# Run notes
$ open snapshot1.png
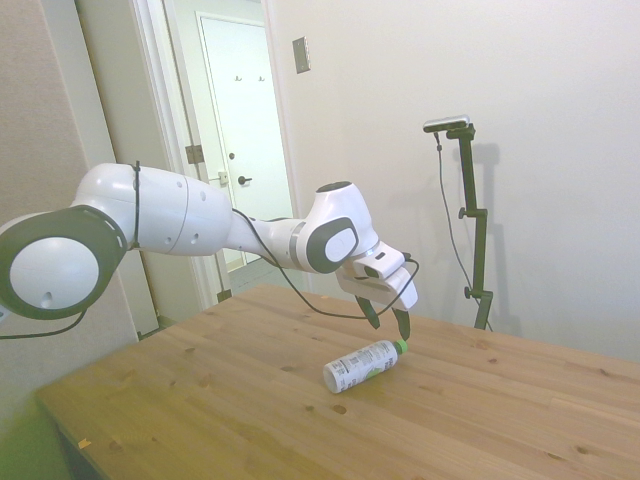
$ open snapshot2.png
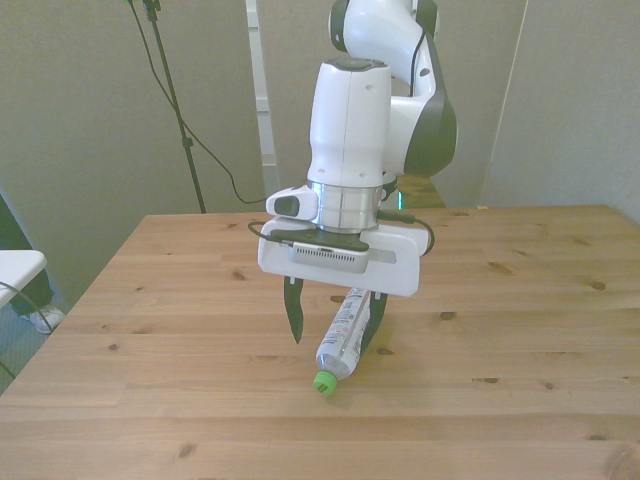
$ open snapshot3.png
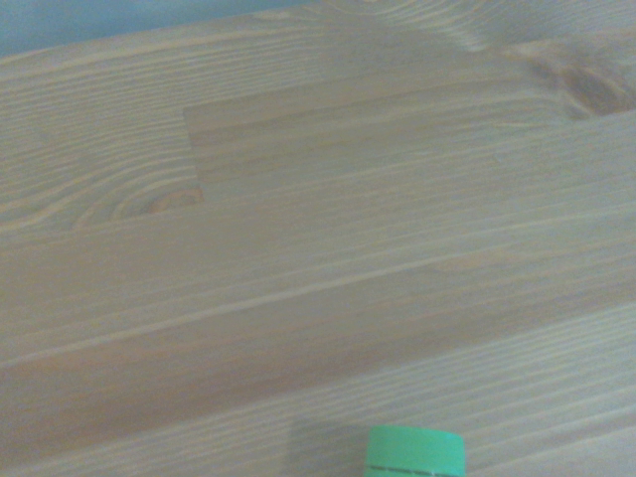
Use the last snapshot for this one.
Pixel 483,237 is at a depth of 243 millimeters.
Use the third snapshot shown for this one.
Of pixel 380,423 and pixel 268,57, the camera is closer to pixel 380,423.
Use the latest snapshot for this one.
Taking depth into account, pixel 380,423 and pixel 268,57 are 165 millimeters apart.
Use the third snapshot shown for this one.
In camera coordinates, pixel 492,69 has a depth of 275 millimeters.
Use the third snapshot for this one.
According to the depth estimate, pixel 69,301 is 224 millimeters from the camera.
